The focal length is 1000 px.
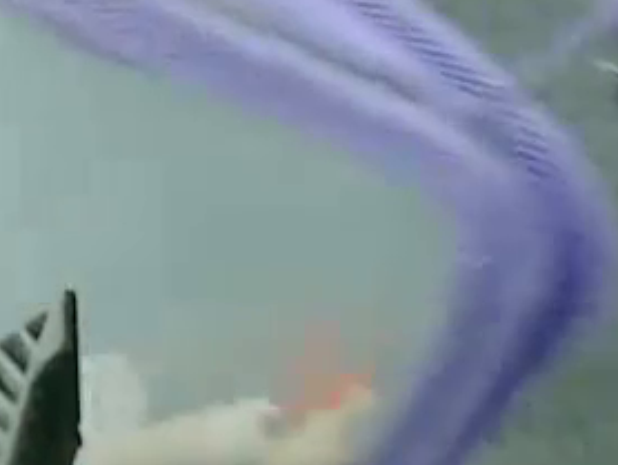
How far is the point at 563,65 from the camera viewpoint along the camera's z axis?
482mm

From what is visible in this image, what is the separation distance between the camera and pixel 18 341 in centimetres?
11.6

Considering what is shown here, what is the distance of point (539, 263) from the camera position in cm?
12.5

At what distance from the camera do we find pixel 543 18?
50.1 centimetres

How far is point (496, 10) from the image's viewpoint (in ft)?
1.640

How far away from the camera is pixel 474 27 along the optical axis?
488 millimetres

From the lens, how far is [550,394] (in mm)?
366
